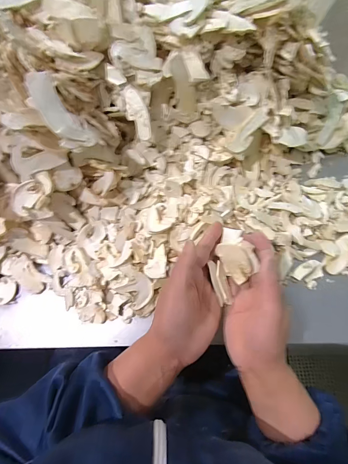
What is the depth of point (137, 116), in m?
0.41
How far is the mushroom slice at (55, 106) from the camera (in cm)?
36.4
